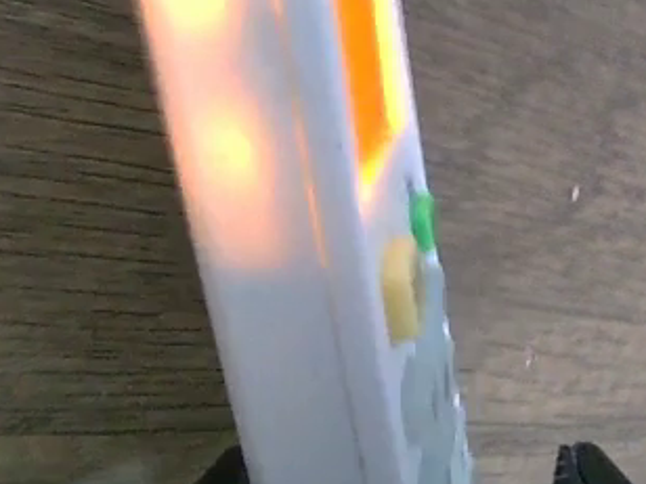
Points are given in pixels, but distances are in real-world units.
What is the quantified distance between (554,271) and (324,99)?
0.307ft

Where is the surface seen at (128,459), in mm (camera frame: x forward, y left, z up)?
(110, 24, -28)

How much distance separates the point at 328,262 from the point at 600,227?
98 millimetres

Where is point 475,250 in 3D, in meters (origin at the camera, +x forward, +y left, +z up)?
(0.131, -0.025, -0.001)

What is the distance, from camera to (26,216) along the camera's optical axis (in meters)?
0.100

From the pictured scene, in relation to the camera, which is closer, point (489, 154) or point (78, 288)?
point (78, 288)

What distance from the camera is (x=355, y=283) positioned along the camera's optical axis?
6.2 centimetres

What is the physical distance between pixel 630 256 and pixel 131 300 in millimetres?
93

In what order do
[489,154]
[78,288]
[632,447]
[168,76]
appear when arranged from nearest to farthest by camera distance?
[168,76] → [78,288] → [489,154] → [632,447]

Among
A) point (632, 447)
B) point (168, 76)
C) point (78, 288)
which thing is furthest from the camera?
point (632, 447)

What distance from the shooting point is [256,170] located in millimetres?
60

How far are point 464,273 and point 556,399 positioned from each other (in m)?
0.034

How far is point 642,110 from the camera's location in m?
0.145

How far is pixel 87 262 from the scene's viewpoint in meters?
0.104

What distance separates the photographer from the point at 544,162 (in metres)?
0.136

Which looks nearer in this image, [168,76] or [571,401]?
[168,76]

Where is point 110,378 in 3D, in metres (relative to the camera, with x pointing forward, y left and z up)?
(0.107, 0.026, -0.017)

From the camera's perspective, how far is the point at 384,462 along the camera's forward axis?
6.6 cm

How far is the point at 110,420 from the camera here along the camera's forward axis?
108 millimetres

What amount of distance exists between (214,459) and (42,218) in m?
0.040

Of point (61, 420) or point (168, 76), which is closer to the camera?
point (168, 76)

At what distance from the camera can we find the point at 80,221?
0.102 m

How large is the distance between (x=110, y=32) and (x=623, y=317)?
0.345 ft
